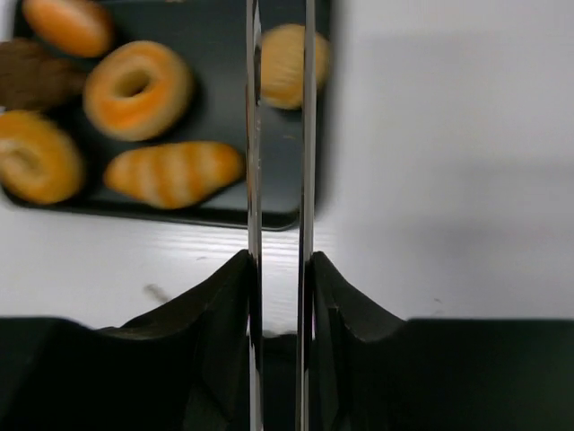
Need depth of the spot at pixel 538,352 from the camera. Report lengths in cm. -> 3.2 cm
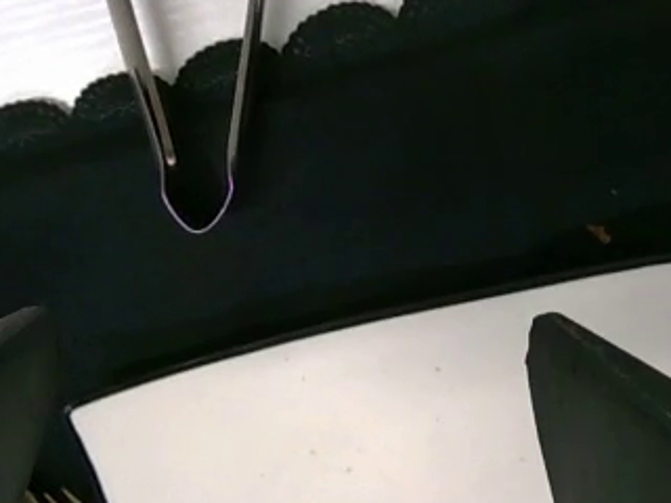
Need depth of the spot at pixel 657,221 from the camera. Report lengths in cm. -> 25.8 cm
